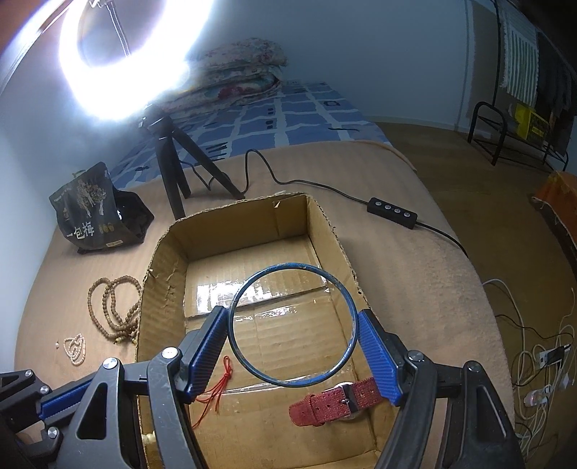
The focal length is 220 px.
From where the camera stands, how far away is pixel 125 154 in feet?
2.484

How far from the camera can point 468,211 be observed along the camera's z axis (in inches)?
28.30

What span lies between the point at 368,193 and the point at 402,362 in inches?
11.29

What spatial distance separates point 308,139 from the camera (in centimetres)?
47.8

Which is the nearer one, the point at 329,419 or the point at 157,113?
the point at 329,419

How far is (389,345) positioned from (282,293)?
0.486ft

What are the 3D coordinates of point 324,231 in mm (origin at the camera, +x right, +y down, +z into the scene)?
(32, -18, 206)

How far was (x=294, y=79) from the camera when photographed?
1127mm

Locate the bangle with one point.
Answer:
(249, 356)

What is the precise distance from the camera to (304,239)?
261 mm

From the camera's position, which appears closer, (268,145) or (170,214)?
(170,214)

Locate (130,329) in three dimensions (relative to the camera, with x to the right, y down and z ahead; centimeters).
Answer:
(-19.4, 9.6, 20.5)

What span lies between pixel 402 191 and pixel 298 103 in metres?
0.660

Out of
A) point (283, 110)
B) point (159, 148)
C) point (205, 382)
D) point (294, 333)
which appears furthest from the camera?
point (283, 110)

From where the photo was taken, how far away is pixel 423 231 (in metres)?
0.255

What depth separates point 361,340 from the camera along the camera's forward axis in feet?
0.346

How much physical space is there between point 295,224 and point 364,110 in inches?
60.15

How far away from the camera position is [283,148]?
43.5 centimetres
